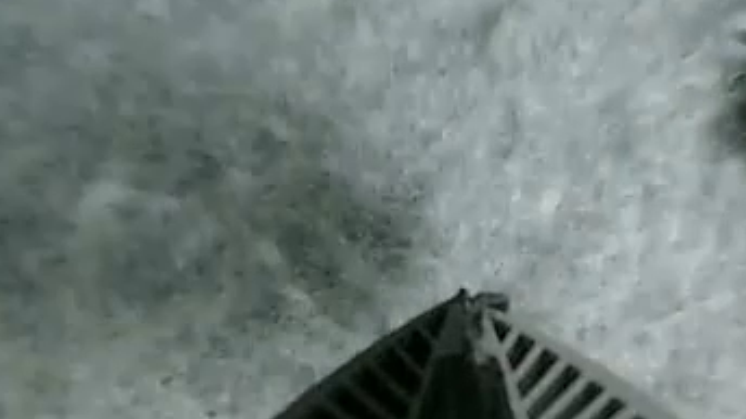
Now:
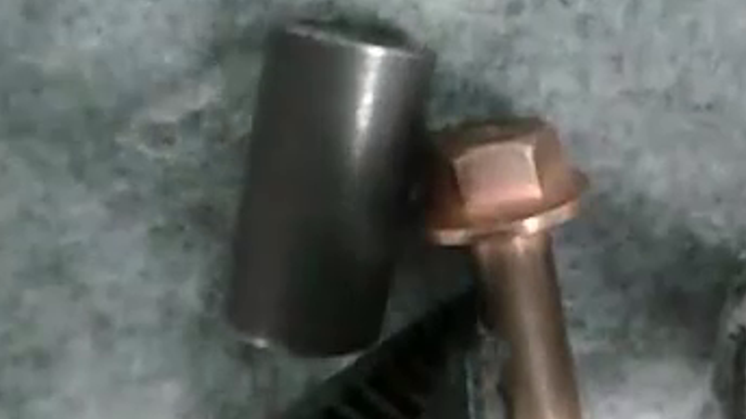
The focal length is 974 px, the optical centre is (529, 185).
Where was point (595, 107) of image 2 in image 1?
out of view
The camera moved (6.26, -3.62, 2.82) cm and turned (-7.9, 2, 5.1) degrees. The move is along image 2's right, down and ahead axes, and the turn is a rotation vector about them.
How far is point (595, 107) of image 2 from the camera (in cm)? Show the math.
Match in image 1: out of view, so can't triangulate
Estimated depth: about 11.3 cm
